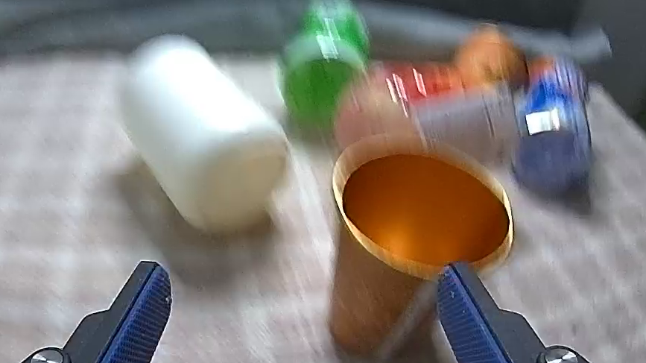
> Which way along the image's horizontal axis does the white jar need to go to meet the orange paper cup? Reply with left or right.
Right.
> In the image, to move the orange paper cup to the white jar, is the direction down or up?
Up.
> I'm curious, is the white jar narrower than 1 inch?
No.
